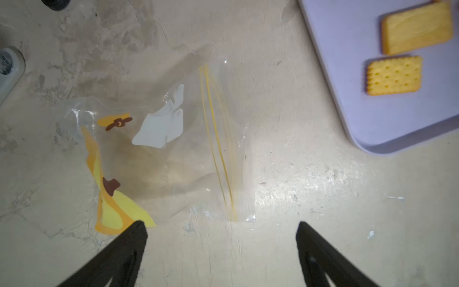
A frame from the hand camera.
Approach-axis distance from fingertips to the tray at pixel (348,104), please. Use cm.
11.4
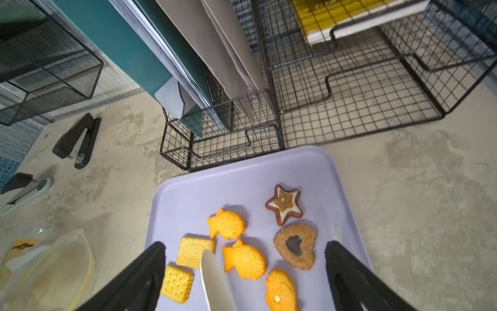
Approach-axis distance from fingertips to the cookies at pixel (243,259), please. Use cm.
8.3
